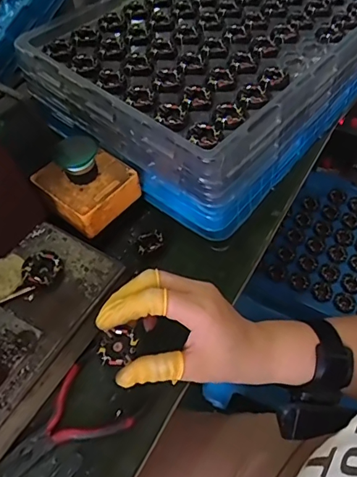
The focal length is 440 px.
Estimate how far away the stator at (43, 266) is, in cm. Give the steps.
Endpoints: (21, 268), (64, 268)
Physical span ≈ 3.5 cm
Apparent span = 64 − 21 = 43 px
Distance from the camera = focal length × physical span / apparent span = 440 × 3.5 / 43 = 35.8 cm
